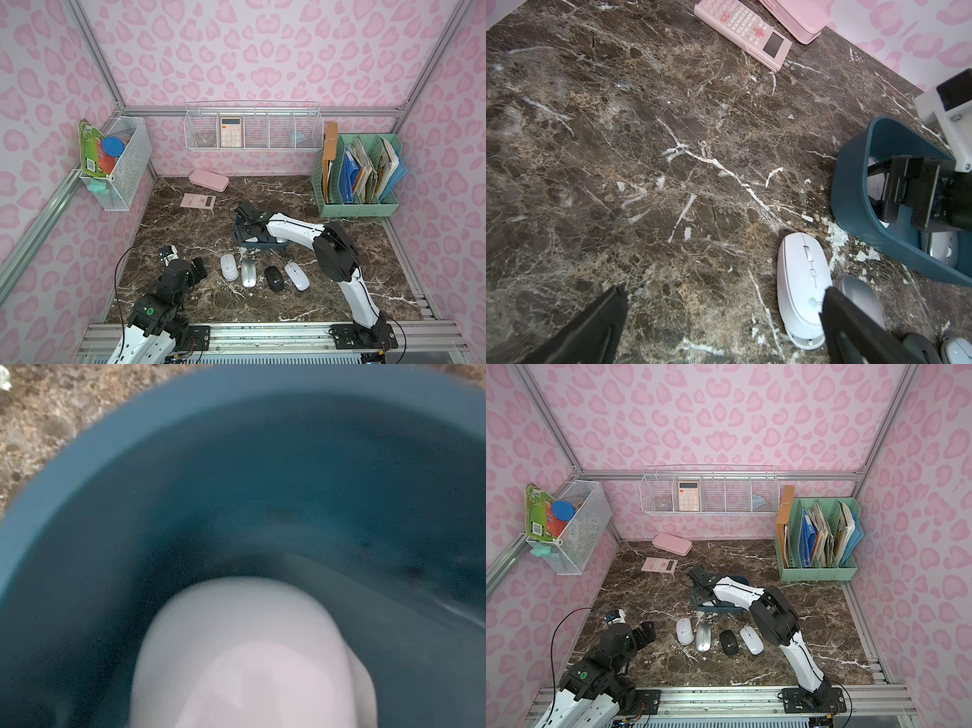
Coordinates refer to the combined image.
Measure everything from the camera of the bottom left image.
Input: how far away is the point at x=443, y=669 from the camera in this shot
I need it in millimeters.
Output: It's about 111 mm away.
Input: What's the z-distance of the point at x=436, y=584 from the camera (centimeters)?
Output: Somewhere near 11 cm.
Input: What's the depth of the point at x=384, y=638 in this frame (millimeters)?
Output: Its depth is about 112 mm.
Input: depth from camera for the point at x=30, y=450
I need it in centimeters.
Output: 12 cm.
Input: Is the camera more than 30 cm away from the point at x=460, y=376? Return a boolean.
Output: false
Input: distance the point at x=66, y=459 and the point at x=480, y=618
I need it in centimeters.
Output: Roughly 12 cm in a straight line.
